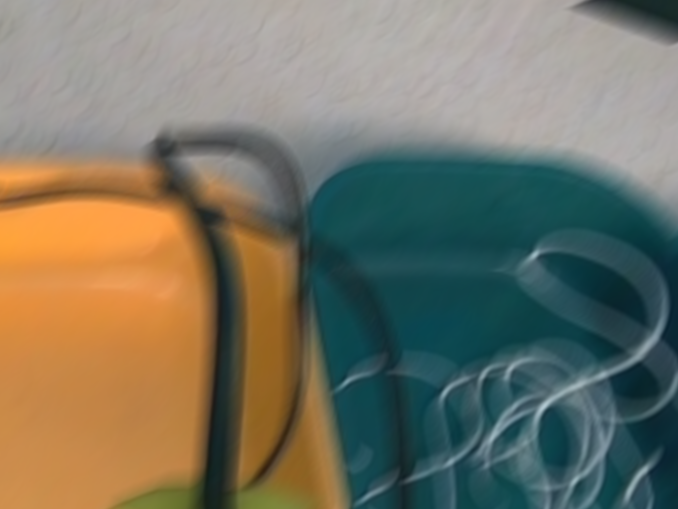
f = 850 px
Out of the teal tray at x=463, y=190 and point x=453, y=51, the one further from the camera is point x=453, y=51.
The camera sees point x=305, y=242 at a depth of 32cm.
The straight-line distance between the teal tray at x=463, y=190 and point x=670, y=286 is 9cm.
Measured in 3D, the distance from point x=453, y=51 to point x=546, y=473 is 25cm.
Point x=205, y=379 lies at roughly 34cm from the camera.
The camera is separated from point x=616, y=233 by 39cm.
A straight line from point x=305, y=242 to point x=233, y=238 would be 3cm long.
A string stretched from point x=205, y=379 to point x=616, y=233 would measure 19cm.
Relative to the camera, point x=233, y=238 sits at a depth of 33cm.
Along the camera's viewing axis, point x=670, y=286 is 37cm out.
